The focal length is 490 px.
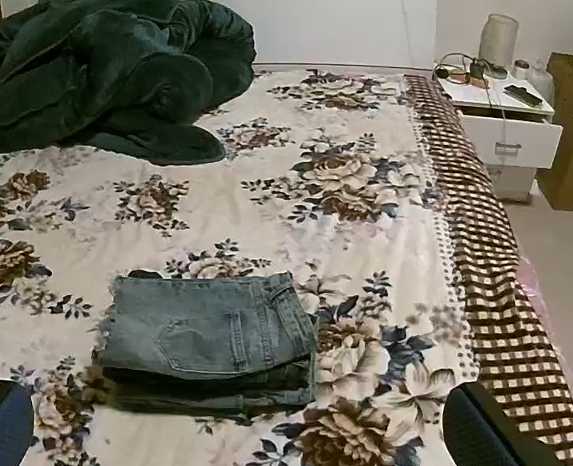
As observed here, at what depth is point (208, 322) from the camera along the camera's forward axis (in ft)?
2.476

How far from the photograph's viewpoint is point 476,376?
786 millimetres

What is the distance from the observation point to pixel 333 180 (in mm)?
1239

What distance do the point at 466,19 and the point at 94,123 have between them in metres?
1.516

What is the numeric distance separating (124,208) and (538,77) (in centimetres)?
179.6

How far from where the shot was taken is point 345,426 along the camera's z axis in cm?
72.2

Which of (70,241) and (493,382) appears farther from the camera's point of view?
(70,241)

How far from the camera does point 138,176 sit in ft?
4.078

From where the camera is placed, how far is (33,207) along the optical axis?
3.723ft

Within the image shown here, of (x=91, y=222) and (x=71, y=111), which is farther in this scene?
(x=71, y=111)

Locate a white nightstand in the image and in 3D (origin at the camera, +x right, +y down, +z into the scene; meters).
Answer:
[509, 124], at (0.833, -0.398, 1.678)

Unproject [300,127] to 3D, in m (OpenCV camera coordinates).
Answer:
(0.046, -0.315, 1.460)

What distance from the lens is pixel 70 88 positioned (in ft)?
4.206

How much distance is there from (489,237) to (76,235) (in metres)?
0.942

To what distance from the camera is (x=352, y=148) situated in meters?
1.367

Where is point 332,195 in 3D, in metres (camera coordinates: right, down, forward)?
(0.110, -0.090, 1.190)

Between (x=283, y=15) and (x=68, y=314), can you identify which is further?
(x=283, y=15)

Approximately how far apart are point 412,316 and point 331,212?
0.346 m
